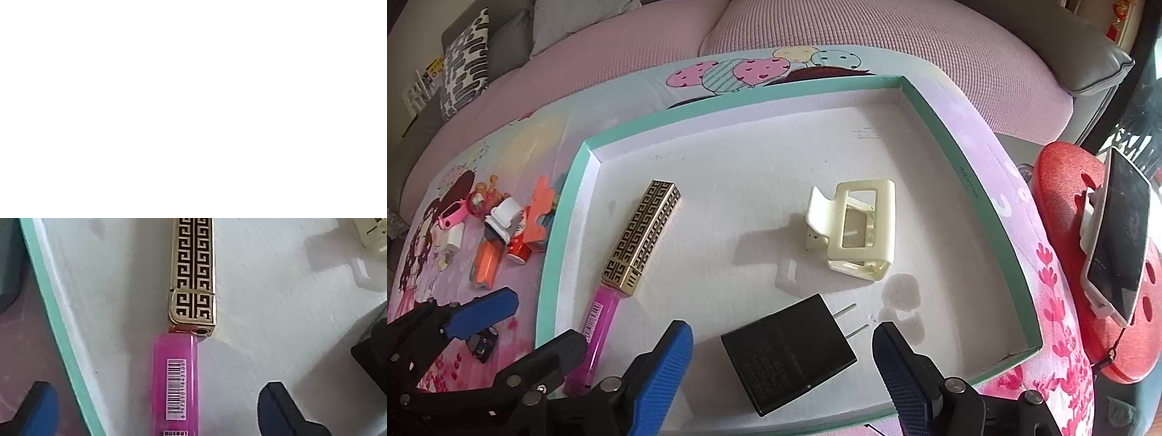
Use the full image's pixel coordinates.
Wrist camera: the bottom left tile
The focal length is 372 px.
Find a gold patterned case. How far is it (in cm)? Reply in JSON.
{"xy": [192, 256], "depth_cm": 17.2}
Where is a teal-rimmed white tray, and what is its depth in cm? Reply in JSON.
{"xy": [37, 265], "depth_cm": 15.5}
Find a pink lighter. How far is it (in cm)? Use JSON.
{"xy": [174, 422], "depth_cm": 14.6}
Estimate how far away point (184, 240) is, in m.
0.176
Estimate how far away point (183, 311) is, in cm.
16.0
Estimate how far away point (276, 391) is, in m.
0.106
